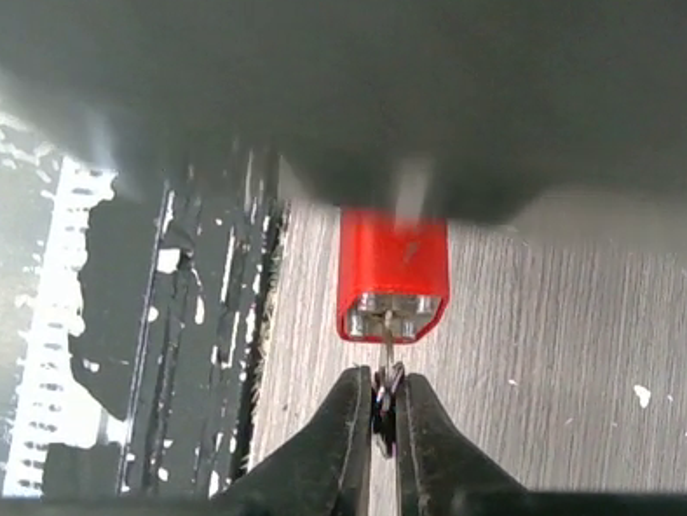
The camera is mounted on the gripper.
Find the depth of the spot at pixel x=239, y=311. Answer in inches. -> Roughly 14.6 inches.
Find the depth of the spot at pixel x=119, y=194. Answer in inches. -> Roughly 15.4 inches.
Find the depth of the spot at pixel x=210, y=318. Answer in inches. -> Roughly 14.7 inches.
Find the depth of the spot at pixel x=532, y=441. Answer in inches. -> Roughly 12.9 inches.
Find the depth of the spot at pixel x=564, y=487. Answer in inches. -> Roughly 12.7 inches.
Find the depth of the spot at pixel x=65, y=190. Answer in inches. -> Roughly 15.7 inches.
